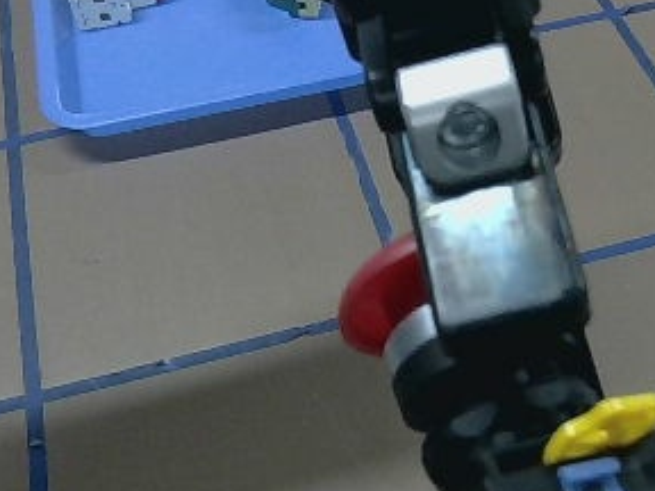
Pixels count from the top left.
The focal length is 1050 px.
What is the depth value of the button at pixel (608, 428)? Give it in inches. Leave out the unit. 10.0
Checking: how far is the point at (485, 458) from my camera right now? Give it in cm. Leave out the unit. 27.0
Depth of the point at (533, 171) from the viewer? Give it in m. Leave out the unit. 0.278
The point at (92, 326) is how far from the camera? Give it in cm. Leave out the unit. 69.3
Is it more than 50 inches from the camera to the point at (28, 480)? no
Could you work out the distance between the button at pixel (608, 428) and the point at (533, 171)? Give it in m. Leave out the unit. 0.071
